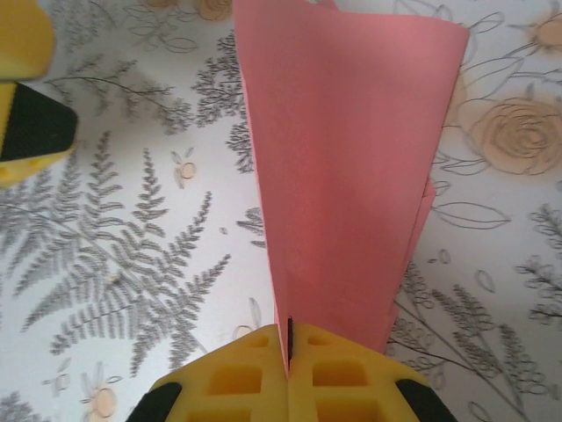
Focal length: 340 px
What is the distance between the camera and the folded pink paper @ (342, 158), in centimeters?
Maybe 12.5 cm.
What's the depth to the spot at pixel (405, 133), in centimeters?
Approximately 12.1 cm.
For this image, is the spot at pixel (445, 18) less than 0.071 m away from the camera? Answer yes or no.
no
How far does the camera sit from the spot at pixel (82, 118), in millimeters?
Estimated at 181 mm.
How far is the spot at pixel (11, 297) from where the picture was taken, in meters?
It's roughly 0.167 m from the lens.
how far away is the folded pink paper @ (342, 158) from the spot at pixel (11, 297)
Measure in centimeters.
17.3 cm
